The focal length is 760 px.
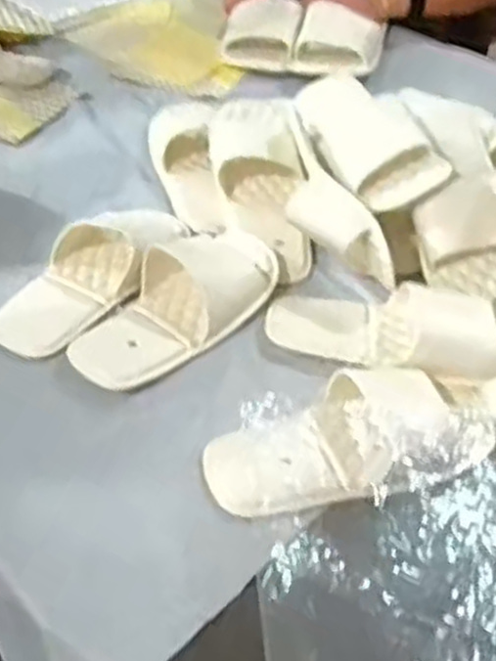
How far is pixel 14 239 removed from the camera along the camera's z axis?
0.85 m

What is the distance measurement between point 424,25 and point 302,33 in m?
0.26

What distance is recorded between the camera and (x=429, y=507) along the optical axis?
21.15 inches

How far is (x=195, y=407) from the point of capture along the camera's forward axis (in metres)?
0.64

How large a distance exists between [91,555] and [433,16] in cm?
105.1

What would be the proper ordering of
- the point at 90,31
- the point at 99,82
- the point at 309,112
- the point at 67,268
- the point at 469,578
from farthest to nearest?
the point at 90,31, the point at 99,82, the point at 309,112, the point at 67,268, the point at 469,578

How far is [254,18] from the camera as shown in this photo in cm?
115.0

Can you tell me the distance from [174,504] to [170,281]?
0.26m

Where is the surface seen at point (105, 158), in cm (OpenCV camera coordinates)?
(-18.1, -21.5, 93.4)

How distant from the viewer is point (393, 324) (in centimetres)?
72.5

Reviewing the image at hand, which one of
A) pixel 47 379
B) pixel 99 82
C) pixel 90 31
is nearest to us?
pixel 47 379

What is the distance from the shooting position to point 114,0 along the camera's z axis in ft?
4.11

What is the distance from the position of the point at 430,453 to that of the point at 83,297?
0.34 m

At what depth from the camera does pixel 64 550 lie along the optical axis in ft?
1.80

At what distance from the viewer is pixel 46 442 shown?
59.3cm

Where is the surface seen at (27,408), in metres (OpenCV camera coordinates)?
(-0.184, 0.065, 0.611)

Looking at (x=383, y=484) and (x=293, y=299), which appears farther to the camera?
(x=293, y=299)

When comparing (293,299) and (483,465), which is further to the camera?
(293,299)

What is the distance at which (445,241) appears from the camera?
750 mm

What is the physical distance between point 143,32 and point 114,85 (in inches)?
8.38

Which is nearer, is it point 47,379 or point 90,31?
point 47,379

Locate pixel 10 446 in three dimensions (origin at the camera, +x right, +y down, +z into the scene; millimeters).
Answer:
(-194, 94, 594)

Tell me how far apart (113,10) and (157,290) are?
27.94 inches
